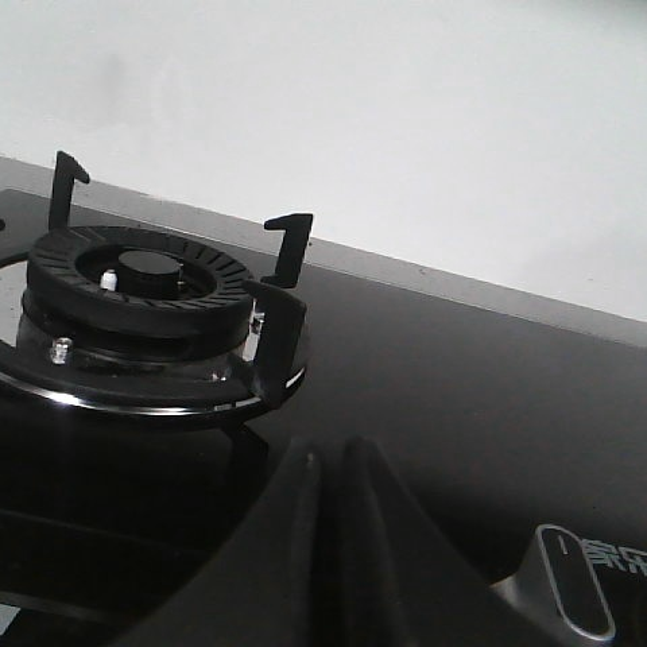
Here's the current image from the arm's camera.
in-hand camera vertical offset from the tool axis to the control knob at pixel [570, 593]:
down 0.068 metres
jaw tips to the bare burner at pixel [126, 290] forward along the gripper's pointing direction:
0.209 metres
axial distance tip to the control knob at pixel [570, 593]:
0.045 metres
